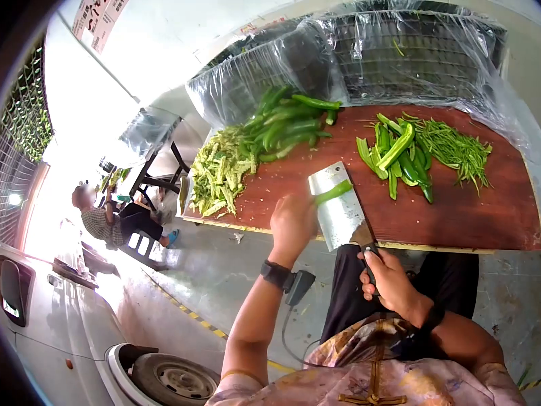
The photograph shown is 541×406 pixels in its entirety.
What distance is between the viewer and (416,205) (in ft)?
1.049

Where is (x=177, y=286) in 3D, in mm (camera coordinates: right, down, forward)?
(-798, 674, 1510)

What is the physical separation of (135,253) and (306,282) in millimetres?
2128

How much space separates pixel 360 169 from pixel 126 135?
1.483 meters

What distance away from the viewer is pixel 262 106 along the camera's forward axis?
22.66 inches

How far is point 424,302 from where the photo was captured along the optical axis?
0.703ft

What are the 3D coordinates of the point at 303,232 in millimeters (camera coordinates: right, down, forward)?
(57, 52, 364)

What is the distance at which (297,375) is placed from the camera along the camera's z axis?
227 millimetres

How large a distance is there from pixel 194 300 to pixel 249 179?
1.246 metres

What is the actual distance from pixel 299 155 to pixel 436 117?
0.384 m

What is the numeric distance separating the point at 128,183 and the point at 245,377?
1.612 meters

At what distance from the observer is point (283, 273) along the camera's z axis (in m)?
0.355

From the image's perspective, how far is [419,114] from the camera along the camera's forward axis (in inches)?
15.75

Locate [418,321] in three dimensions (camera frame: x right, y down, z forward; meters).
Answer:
(0.214, 0.177, 0.212)

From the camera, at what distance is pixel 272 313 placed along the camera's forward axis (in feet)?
1.057

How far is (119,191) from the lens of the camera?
141.2 cm

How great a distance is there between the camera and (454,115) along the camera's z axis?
344 mm
